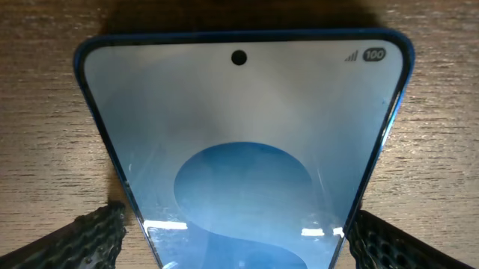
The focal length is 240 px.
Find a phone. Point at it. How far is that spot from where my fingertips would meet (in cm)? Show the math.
Where the fingertips would meet: at (237, 220), depth ~ 9.5 cm
Phone: at (243, 116), depth ~ 6.5 cm
Forward = object depth - fingertip depth = 6.5 - 9.5 = -3.0 cm
Right of the fingertips ~ 0.2 cm
Down from the fingertips ~ -3.9 cm
Straight-line distance = sqrt(forward**2 + right**2 + down**2) = sqrt((-3.0)**2 + 0.2**2 + (-3.9)**2) = 4.9 cm
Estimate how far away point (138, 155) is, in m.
0.07
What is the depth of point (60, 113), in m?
0.08
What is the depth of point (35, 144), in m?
0.08
